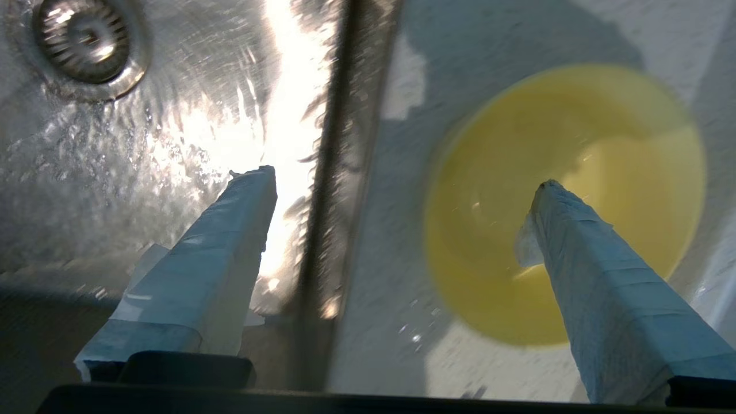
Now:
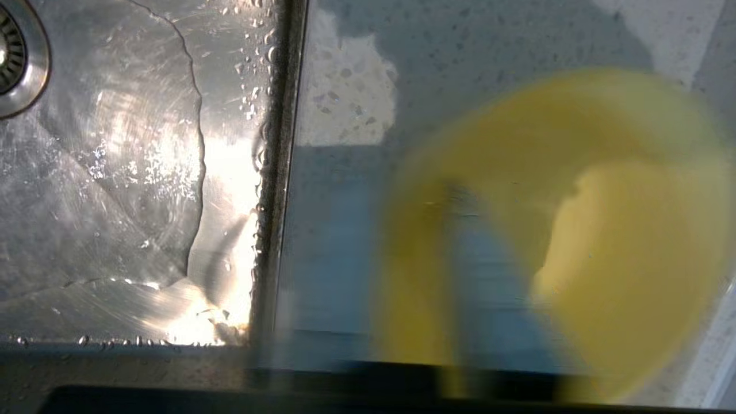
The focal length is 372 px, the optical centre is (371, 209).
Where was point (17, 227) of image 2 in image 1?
[108, 195]
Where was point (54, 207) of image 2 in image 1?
[139, 179]
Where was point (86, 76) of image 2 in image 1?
[177, 72]
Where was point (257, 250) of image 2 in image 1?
[307, 230]
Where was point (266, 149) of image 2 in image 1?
[323, 140]
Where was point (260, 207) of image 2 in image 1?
[313, 191]
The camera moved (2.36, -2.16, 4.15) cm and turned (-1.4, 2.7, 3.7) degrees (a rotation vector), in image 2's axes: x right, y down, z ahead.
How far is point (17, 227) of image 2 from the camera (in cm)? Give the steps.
Same point in image 1: (108, 195)
Lens distortion: small
Without the rotation = (108, 195) rotated by (1.4, -2.7, -3.7) degrees = (80, 203)
Disparity in x = 80 − 17 = 63 px
Pixels from centre = 80 − 371 = -291 px
Depth = (focal length × move right − pixels from centre × move ahead) / disparity = (372 × 2.36 − (-291) × 4.15) / 63 = (877.92 − (-1207.65)) / 63 = 2085.57 / 63 = 33.1 cm
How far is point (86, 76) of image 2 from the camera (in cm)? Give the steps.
Same point in image 1: (177, 72)
Lens distortion: small
Without the rotation = (177, 72) rotated by (1.4, -2.7, -3.7) degrees = (143, 72)
Disparity in x = 143 − 86 = 57 px
Pixels from centre = 143 − 371 = -228 px
Depth = (focal length × move right − pixels from centre × move ahead) / disparity = (372 × 2.36 − (-228) × 4.15) / 57 = (877.92 − (-946.2)) / 57 = 1824.12 / 57 = 32.0 cm
